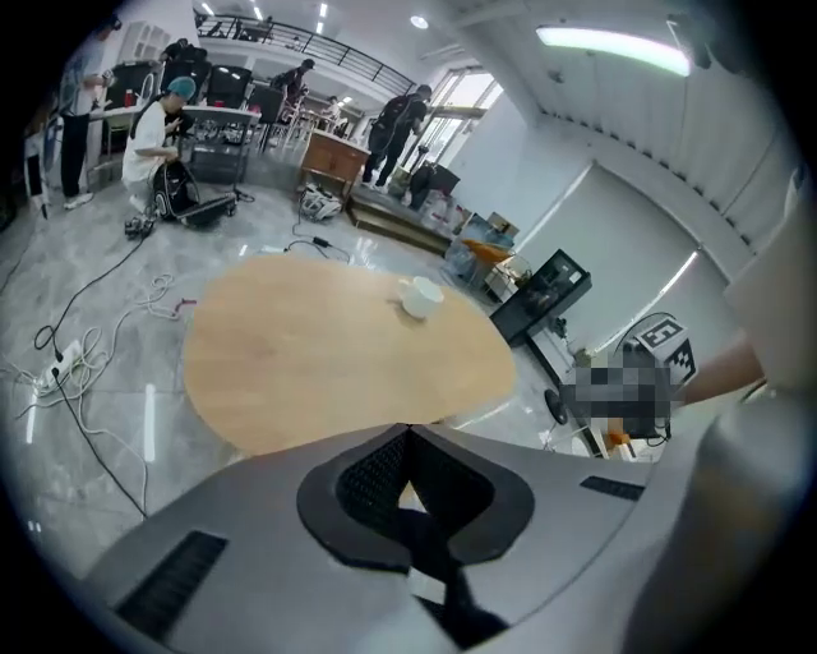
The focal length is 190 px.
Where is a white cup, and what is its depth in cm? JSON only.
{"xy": [419, 298], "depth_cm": 52.2}
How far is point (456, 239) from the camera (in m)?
2.911
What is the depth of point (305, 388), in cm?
28.6
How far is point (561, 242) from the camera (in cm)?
222.4
